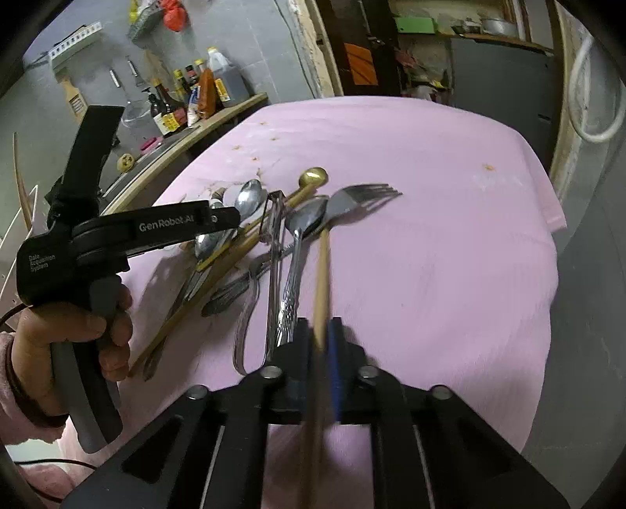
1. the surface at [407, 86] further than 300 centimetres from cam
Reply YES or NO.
NO
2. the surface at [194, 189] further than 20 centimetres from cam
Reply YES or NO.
YES
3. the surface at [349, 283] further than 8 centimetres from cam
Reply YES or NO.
YES
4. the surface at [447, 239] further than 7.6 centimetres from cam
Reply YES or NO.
YES
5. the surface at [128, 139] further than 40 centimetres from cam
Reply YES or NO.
YES
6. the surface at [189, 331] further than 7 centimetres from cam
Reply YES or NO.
YES
